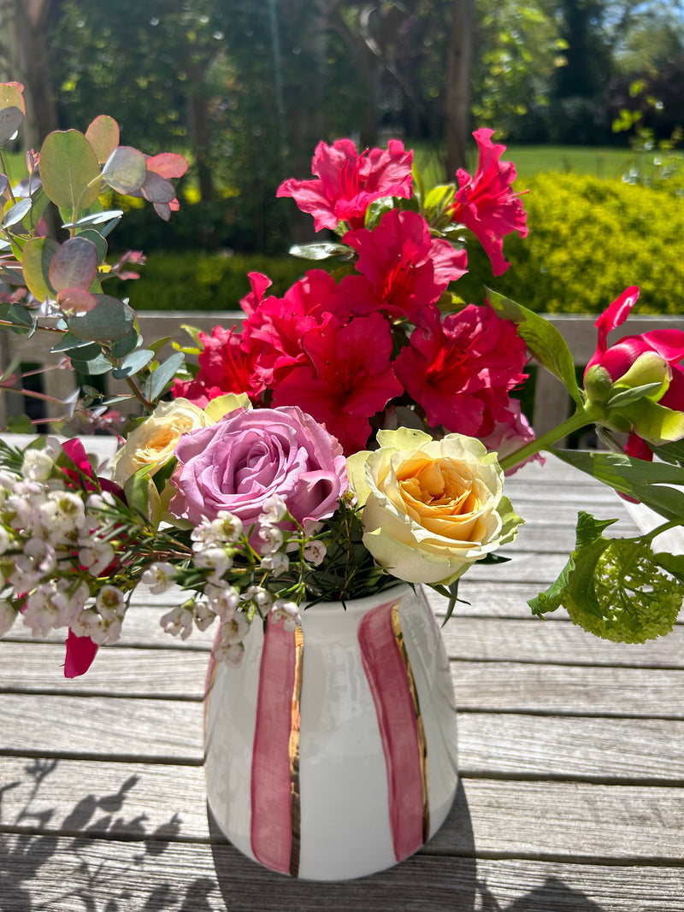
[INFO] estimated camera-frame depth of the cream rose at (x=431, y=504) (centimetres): 49.9
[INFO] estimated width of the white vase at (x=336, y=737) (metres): 0.141
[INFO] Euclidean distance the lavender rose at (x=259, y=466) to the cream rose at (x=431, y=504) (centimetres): 7.7
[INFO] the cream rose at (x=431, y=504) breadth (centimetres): 7.5
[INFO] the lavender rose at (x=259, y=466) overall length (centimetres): 7.4
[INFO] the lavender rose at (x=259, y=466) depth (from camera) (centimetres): 48.9
